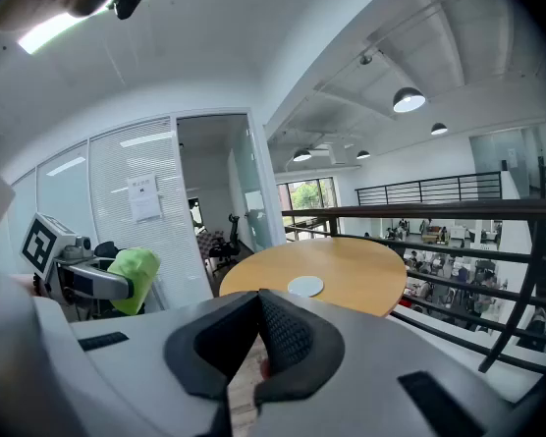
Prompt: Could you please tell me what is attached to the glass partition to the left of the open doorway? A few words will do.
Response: A white sheet of paper

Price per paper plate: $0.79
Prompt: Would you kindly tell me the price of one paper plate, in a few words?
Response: $0.79 per plate

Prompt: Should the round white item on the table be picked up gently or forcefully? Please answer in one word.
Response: Gently

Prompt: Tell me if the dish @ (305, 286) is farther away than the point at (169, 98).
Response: No

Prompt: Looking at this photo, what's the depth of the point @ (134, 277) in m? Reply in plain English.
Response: Along the camera's viewing axis, the point @ (134, 277) is 0.13 metres out.

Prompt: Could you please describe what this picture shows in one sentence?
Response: A gripper's dark jaws are in front of a round wooden table with a white disc on it, in a bright office with glass partitions and a railing overlooking a lower floor.

